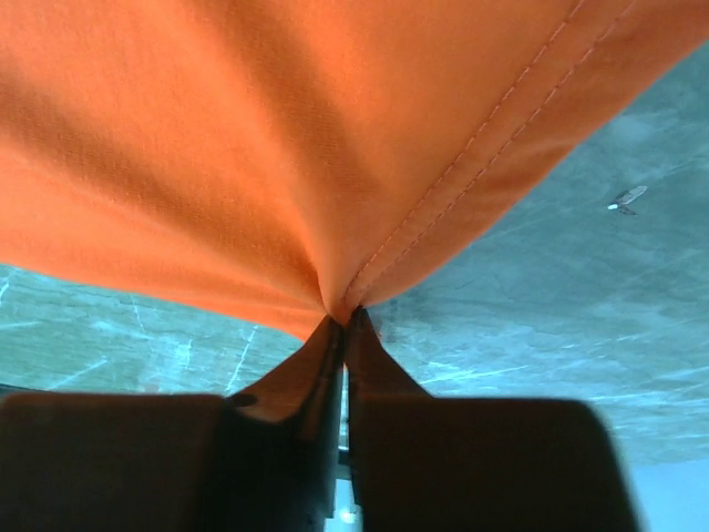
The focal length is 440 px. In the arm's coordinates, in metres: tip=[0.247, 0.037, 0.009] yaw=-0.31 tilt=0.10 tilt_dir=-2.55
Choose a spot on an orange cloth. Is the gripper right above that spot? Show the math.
Orange cloth: at (274, 163)
Going straight down, the gripper lands at: (348, 312)
Offset right in the image ≈ -0.014 m
Offset up in the image ≈ 0.066 m
Image right, in the arm's axes = (cos(yaw), sin(yaw)) = (cos(-0.31), sin(-0.31)) = (0.952, -0.305)
Image up, in the arm's axes = (-sin(yaw), cos(yaw)) = (0.305, 0.952)
Move = offset right × image right + offset up × image up = -0.014 × (0.952, -0.305) + 0.066 × (0.305, 0.952) = (0.007, 0.067) m
Target = tip + move = (0.247, 0.037) + (0.007, 0.067) = (0.254, 0.104) m
Length of the move = √(0.007² + 0.067²) = 0.067 m
Lined up (within 0.02 m)? 0.067 ≥ 0.02, so no
